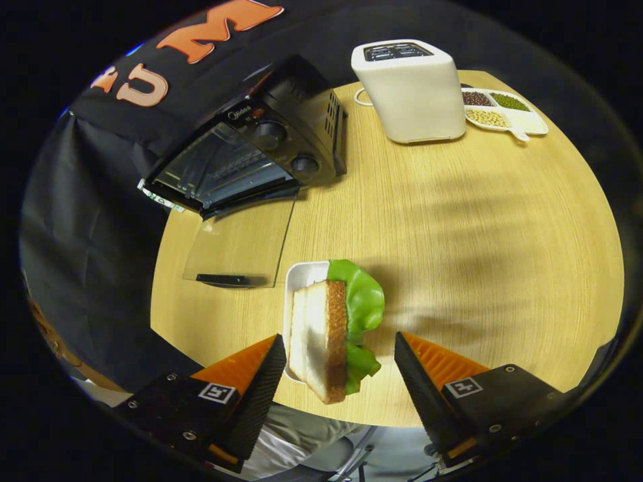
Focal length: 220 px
the spot at pixel (234,290) range from camera - 34 cm.
small white tray pixel - (300,275)
black toaster oven in frame - Yes.
the spot at pixel (452,329) observed depth - 17 cm.
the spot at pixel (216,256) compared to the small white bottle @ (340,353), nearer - Not in this picture.
